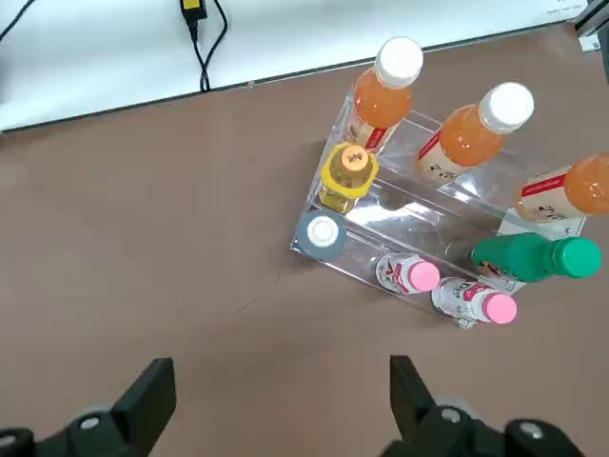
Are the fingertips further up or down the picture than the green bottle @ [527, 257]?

In the picture, the fingertips appear further down.

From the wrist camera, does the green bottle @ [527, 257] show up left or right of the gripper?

The green bottle @ [527, 257]? right.

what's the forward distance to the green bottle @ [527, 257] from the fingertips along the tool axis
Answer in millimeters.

298 millimeters in the pointing direction.

